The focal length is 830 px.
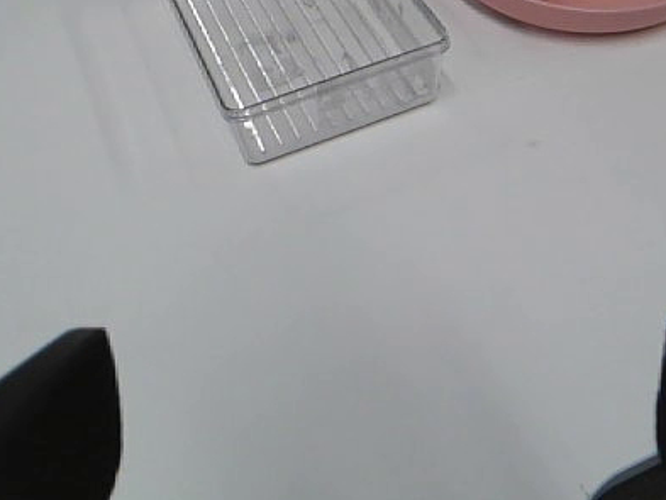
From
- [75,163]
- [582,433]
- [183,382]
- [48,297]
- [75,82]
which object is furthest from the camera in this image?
[75,82]

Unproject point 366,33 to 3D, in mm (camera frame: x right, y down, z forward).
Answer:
(21, -139, 526)

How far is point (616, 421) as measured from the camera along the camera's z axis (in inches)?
14.45

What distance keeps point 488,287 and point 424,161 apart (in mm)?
88

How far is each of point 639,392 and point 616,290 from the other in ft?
0.173

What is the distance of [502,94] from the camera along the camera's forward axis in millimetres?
487

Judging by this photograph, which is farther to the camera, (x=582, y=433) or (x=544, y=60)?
(x=544, y=60)

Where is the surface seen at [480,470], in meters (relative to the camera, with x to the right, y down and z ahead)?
(0.062, 0.092, 0.361)

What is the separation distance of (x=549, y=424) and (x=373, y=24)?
283 millimetres

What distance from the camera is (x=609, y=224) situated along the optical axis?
426mm

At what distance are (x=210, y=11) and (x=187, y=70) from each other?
0.058 meters

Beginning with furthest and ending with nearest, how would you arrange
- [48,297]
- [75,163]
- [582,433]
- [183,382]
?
[75,163] → [48,297] → [183,382] → [582,433]

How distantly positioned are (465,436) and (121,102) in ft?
0.939

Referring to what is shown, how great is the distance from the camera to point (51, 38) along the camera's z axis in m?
0.548

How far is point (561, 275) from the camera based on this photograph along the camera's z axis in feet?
1.348

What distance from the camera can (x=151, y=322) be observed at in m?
0.417

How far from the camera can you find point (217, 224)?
0.448m

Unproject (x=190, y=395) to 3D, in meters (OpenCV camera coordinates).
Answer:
(-0.064, 0.065, 0.393)

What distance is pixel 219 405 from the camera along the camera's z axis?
389mm

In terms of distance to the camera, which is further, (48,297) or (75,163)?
(75,163)

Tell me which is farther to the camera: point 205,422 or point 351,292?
point 351,292

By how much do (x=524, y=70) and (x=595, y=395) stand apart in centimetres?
21.2

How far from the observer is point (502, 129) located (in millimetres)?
470
